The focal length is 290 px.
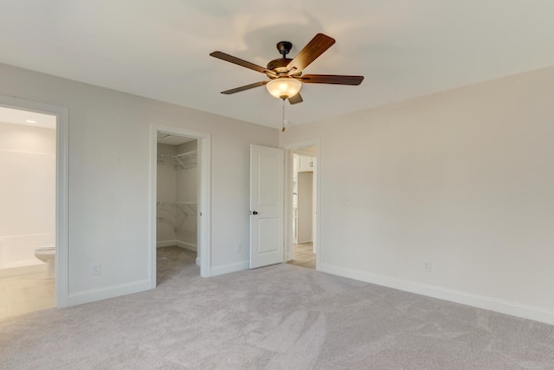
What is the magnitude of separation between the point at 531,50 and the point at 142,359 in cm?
409

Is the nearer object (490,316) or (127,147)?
(490,316)

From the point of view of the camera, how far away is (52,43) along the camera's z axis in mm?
2486

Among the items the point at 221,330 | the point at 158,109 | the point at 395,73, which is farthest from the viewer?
the point at 158,109

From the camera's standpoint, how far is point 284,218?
544 cm

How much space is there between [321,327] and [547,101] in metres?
3.10

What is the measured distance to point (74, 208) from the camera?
3.21 metres

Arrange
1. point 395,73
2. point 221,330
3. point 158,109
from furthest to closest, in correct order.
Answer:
point 158,109 → point 395,73 → point 221,330

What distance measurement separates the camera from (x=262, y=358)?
2.17 m

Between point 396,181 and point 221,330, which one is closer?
point 221,330

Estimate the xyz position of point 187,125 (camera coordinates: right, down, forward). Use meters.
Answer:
(-1.29, -0.85, 4.24)

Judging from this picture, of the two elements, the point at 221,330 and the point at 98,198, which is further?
the point at 98,198

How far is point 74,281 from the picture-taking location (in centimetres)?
318

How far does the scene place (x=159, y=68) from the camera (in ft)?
9.73

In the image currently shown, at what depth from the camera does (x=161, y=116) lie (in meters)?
3.98

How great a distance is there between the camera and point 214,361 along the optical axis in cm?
212

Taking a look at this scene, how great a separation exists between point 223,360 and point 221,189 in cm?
283

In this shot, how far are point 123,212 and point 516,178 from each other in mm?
4427

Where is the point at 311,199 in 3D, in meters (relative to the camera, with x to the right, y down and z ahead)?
(0.89, 0.39, 7.73)

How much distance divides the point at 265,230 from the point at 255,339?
8.78ft

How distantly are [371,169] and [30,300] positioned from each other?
15.2ft

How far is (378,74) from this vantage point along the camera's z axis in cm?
315

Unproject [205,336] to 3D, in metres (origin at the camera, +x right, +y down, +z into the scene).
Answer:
(-0.63, 1.33, 2.51)
